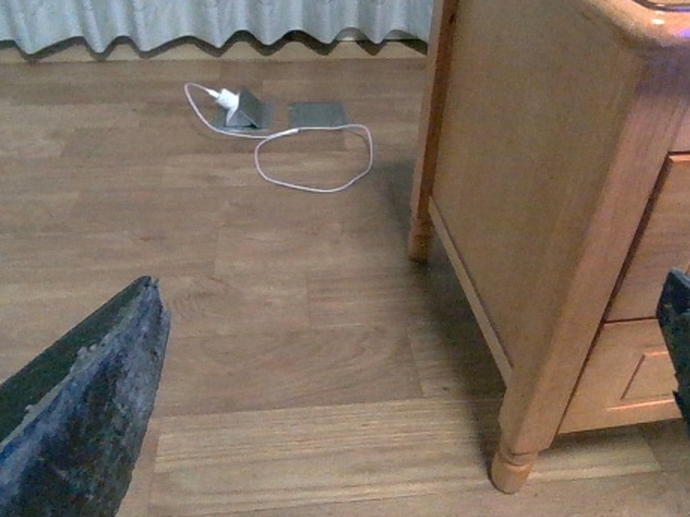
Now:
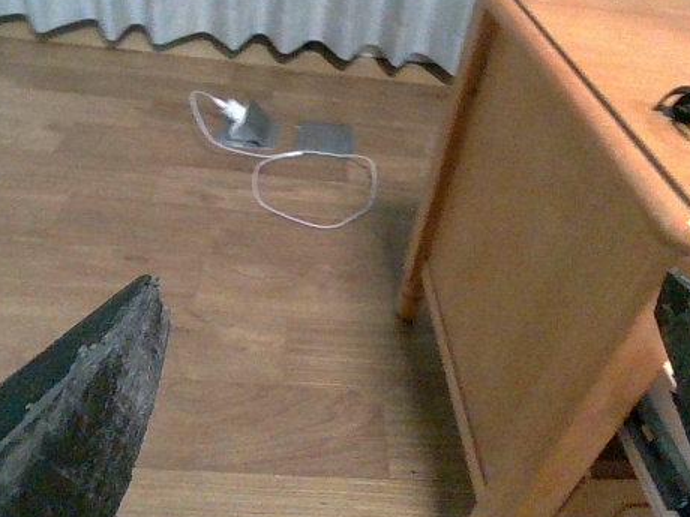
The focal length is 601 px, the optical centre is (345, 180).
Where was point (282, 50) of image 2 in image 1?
[266, 42]
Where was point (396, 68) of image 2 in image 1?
[377, 45]
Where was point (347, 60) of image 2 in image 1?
[329, 44]
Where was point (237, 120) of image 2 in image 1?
[232, 108]
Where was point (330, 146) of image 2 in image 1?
[324, 120]
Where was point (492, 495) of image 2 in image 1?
[520, 372]
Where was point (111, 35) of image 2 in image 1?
[99, 47]
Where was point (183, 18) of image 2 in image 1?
[167, 24]
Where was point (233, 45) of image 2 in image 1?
[218, 43]
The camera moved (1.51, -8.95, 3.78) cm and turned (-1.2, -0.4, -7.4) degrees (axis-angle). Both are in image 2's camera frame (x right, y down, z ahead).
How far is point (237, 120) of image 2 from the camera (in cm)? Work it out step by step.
Same point in image 1: (232, 108)
Lens distortion: small
Without the rotation = (232, 108) rotated by (1.2, 0.4, 7.4) degrees = (247, 82)
Disparity in y = 82 - 120 = -38 px
Pixels from centre = 82 - 180 = -98 px
Depth = (focal length * move down - pixels from centre * move ahead) / disparity = (601 * (-8.95) - (-98) * 3.78) / (-38) = (-5378.95 - (-370.44)) / (-38) = -5008.51 / (-38) = 131.8 cm
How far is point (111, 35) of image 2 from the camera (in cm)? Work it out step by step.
Same point in image 1: (99, 47)
Lens distortion: small
Without the rotation = (99, 47) rotated by (1.2, 0.4, 7.4) degrees = (123, 4)
Disparity in y = 4 - 35 = -31 px
Pixels from centre = 4 - 180 = -176 px
Depth = (focal length * move down - pixels from centre * move ahead) / disparity = (601 * (-8.95) - (-176) * 3.78) / (-31) = (-5378.95 - (-665.28)) / (-31) = -4713.67 / (-31) = 152.1 cm
